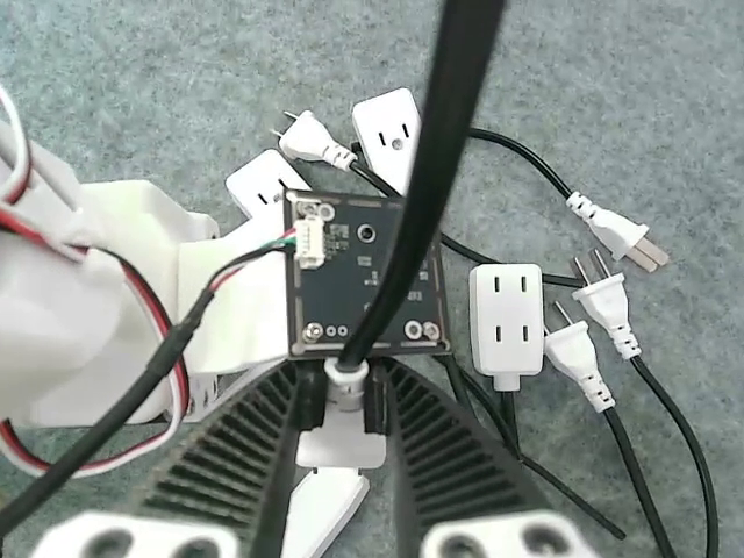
Give me the width of the white multi-outlet block near 507,316, please. Reply in plain English. Answer: I'd put it at 3.1 centimetres.
Roughly how long would you say the white multi-outlet block near 507,316 is? Reply in plain English. Answer: That's around 5.7 centimetres.
Depth estimate for the small white plug near 308,142, please. Reply in plain English. Answer: 25.5 centimetres.
